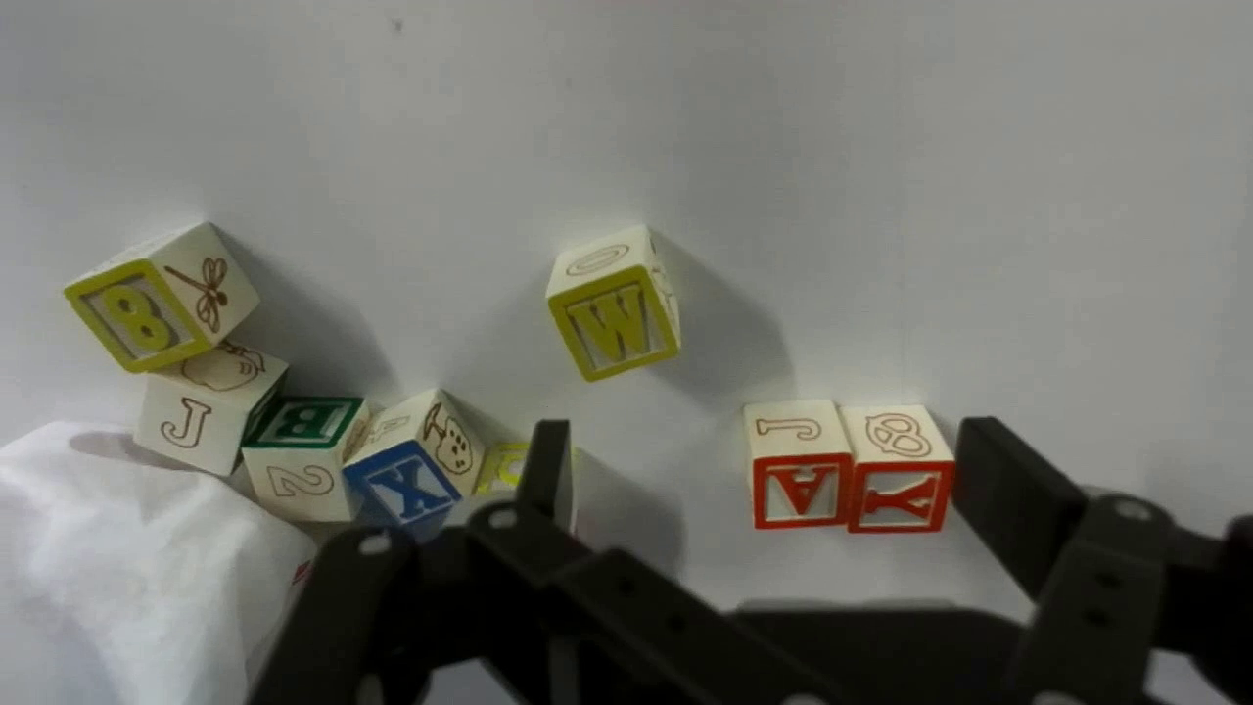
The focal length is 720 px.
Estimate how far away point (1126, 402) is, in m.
0.239
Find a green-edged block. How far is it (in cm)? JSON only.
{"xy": [302, 461], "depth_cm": 22.4}
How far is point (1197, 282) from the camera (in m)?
0.217
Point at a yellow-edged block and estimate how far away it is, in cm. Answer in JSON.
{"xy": [162, 304], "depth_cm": 19.9}
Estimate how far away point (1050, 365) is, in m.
0.232
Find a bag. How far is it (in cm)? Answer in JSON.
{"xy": [128, 567], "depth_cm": 20.0}
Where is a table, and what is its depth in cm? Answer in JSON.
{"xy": [1077, 244], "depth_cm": 21.2}
